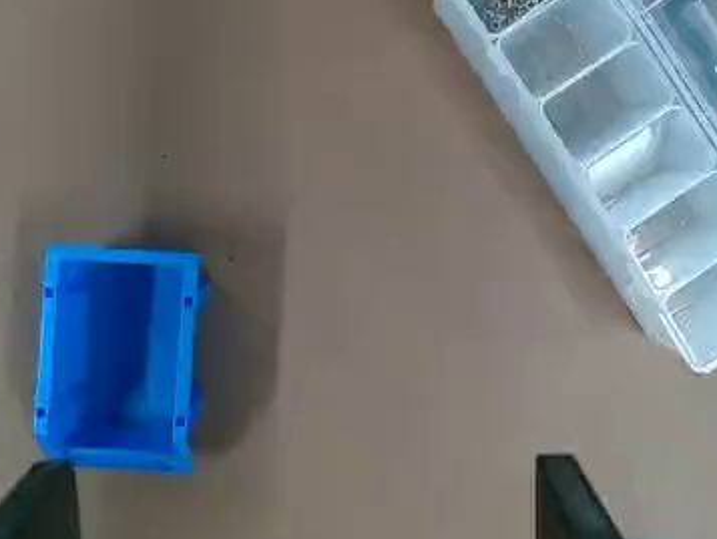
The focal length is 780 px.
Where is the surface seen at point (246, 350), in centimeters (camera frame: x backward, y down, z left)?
(-65.6, 6.6, 9.3)

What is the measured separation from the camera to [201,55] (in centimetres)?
63.3

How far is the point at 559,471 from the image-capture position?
0.437ft

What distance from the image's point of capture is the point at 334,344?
2.156 ft

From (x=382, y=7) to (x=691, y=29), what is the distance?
24.4 centimetres

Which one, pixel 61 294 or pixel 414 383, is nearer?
pixel 61 294

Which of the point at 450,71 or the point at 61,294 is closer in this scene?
the point at 61,294

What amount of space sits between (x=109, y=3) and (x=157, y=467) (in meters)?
0.38

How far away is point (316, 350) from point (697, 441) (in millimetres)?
329

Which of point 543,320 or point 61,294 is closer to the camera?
point 61,294

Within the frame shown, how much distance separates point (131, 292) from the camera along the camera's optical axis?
2.115ft

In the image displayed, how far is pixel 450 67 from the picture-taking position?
2.089 ft

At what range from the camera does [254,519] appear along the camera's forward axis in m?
0.67

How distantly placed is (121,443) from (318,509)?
0.17 meters

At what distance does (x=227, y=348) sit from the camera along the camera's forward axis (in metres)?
0.66

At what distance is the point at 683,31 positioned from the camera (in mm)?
582

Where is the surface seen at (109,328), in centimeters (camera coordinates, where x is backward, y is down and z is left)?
(-64.4, 4.8, 20.4)

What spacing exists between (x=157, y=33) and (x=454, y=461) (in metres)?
0.43

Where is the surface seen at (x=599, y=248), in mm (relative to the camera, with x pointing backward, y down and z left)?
(-624, -18, -193)

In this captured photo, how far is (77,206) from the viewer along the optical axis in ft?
2.11

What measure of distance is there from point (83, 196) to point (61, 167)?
0.03m
